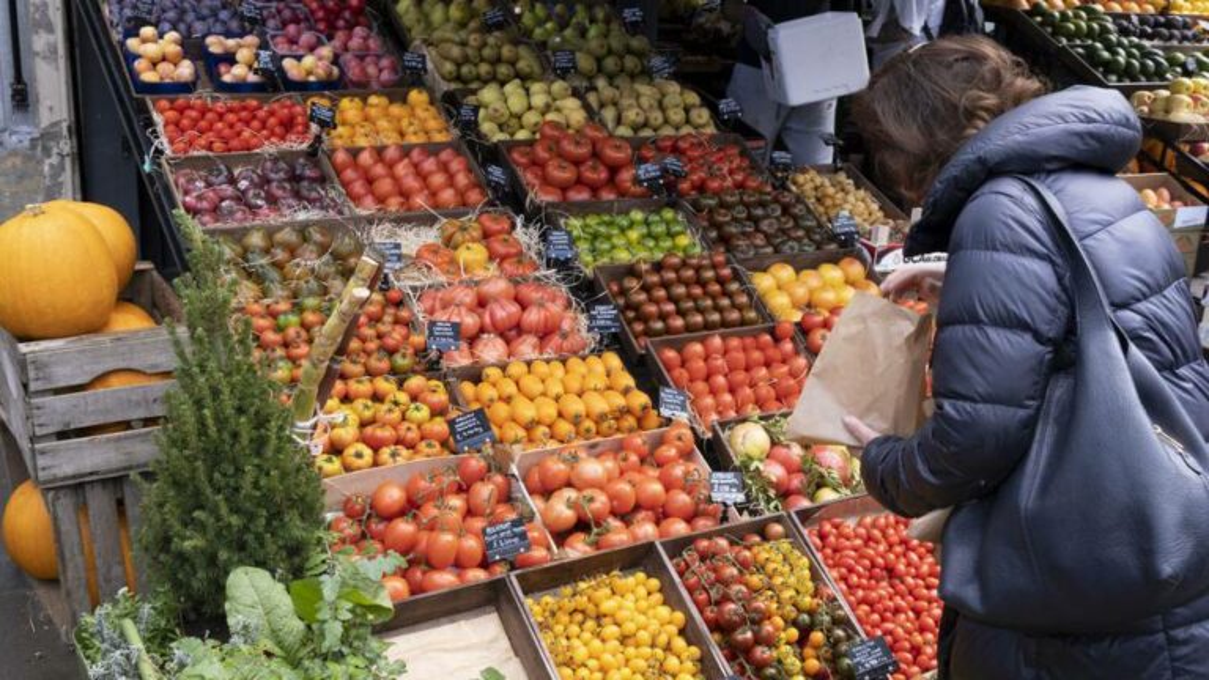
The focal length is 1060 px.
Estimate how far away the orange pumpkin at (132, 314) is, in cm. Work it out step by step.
Edge pixels: (102, 329), (156, 325)
True size ≈ 17.7 cm
Apparent size = √((156 − 102)² + (329 − 325)²) = 54 px
Distance from the camera = focal length × true size / apparent size = 1060 × 17.7 / 54 = 347.4 cm
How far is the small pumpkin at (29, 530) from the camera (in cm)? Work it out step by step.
Edge pixels: (26, 479), (41, 580)
True size ≈ 35.0 cm
Apparent size = √((41 − 26)² + (580 − 479)²) = 102 px
Distance from the camera = focal length × true size / apparent size = 1060 × 35.0 / 102 = 363.7 cm
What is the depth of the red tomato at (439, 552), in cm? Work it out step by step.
Edge pixels: (441, 531), (441, 569)
True size ≈ 10.8 cm
Apparent size = 569 − 531 = 38 px
Distance from the camera = focal length × true size / apparent size = 1060 × 10.8 / 38 = 301.3 cm
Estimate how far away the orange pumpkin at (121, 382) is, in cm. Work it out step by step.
Edge pixels: (94, 378), (168, 378)
True size ≈ 22.0 cm
Apparent size = 168 − 94 = 74 px
Distance from the camera = focal length × true size / apparent size = 1060 × 22.0 / 74 = 315.1 cm
